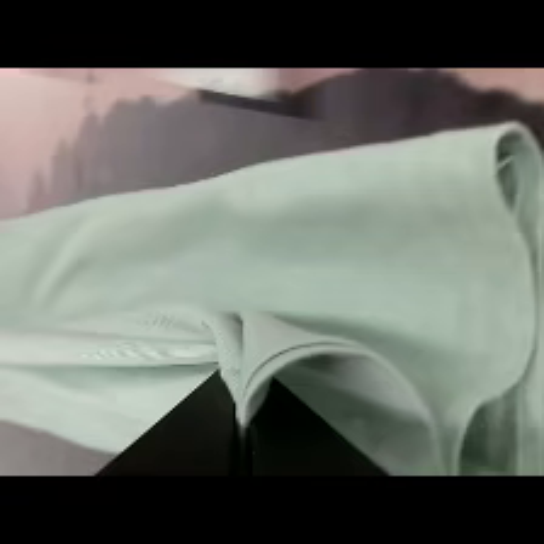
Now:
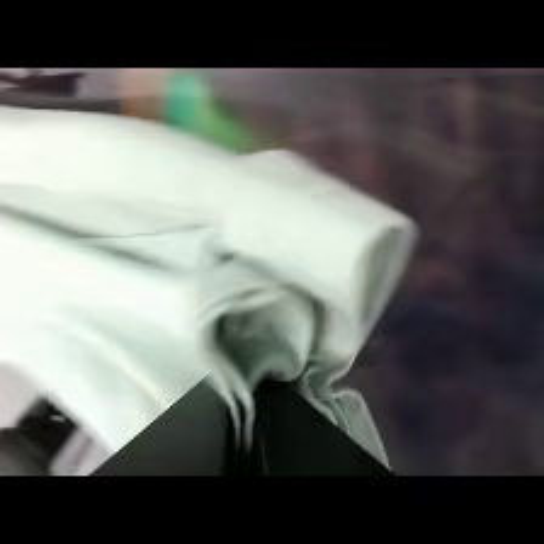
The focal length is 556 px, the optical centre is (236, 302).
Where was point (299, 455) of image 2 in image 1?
on the gripper
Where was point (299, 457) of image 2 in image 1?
on the gripper
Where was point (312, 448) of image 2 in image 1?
on the gripper
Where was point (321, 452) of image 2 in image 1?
on the gripper
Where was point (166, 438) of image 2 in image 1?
on the gripper
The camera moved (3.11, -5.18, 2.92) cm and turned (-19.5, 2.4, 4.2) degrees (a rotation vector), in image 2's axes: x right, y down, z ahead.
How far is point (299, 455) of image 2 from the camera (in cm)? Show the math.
In image 1: it moves with the camera, so can't triangulate
Depth ≈ 13.0 cm
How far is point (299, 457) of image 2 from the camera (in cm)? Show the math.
In image 1: it moves with the camera, so can't triangulate
Depth ≈ 12.9 cm
